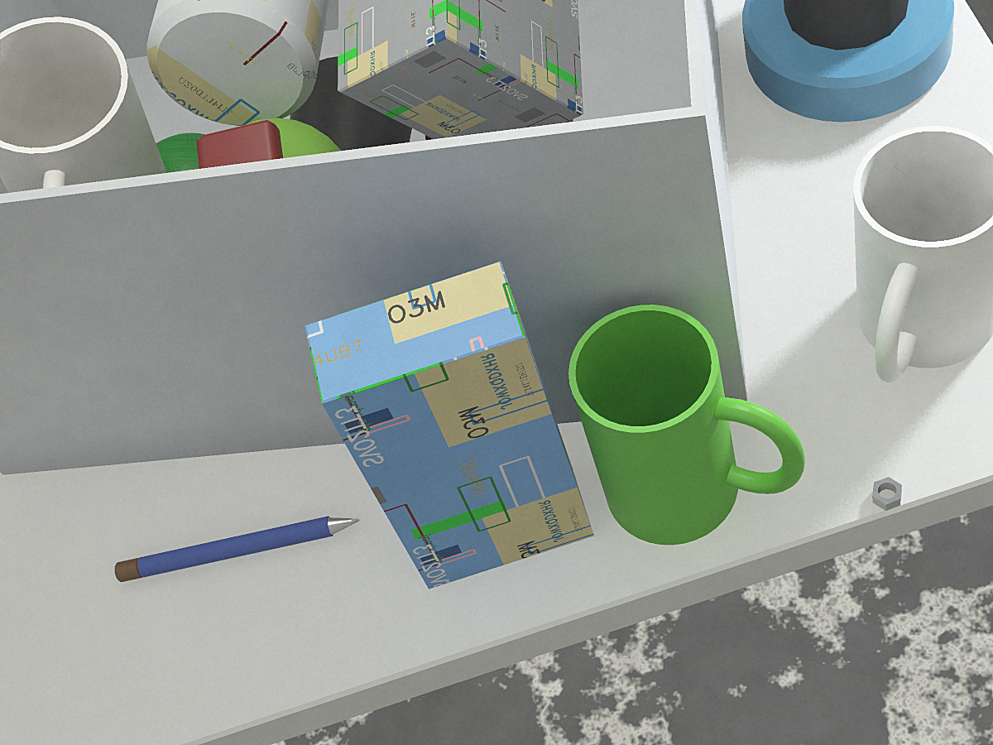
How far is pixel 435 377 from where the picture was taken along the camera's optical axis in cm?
63.8

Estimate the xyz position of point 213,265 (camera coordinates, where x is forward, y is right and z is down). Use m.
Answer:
(0.704, -0.124, -0.047)

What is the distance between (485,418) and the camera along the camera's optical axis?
671 millimetres

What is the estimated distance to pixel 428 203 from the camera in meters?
0.67

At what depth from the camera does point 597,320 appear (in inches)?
29.00

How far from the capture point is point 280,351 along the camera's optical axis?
30.01 inches

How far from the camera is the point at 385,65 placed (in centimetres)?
70.1

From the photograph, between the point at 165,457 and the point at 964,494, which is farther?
the point at 165,457

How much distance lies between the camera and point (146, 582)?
32.13 inches

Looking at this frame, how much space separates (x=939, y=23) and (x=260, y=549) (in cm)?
45.1

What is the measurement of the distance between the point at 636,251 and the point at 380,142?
0.732 ft

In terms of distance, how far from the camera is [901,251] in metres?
0.72

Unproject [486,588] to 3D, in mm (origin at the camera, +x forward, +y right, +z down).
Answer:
(775, -5, 104)

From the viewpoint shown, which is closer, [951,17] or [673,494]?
[673,494]

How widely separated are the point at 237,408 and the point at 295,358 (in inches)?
2.27

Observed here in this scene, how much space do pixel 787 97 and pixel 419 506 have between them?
32.8 cm

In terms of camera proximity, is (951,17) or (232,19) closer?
(232,19)
